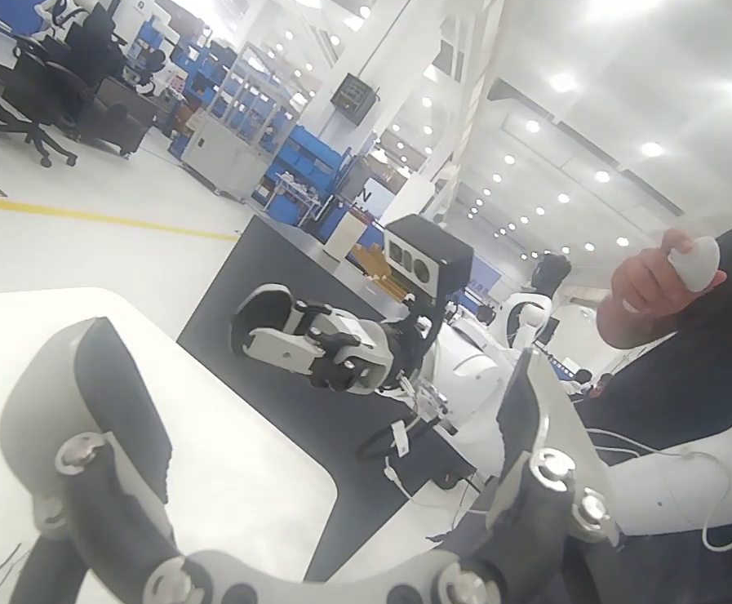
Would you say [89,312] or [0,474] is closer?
[0,474]

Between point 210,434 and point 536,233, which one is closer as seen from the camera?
point 210,434

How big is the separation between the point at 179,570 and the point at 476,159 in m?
7.885

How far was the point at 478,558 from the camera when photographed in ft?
0.217

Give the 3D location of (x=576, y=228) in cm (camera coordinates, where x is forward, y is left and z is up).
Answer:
(709.3, -360.4, 124.4)

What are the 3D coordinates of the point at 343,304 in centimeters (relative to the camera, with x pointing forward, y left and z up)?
(92.5, 5.4, -0.7)

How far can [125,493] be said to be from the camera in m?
0.066

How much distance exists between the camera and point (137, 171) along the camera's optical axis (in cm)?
389.2

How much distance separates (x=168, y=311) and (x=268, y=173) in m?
4.268

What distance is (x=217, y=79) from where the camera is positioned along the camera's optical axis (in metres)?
5.564

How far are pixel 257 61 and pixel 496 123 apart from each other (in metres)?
4.023

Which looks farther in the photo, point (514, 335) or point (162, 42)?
point (162, 42)

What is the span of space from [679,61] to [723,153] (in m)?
1.335

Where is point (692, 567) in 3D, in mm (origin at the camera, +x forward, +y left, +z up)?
(437, -384, -309)

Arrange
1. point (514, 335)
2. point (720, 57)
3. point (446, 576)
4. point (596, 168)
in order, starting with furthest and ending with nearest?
point (596, 168) → point (720, 57) → point (514, 335) → point (446, 576)

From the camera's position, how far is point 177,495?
43.8cm

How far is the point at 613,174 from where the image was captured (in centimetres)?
651.9

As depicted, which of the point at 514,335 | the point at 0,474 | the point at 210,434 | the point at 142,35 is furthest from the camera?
the point at 142,35

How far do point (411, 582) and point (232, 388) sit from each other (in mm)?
993

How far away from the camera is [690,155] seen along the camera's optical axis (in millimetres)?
5436

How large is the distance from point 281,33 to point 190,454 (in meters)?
7.253

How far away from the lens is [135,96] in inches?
145.21

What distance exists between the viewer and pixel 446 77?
669.5 cm
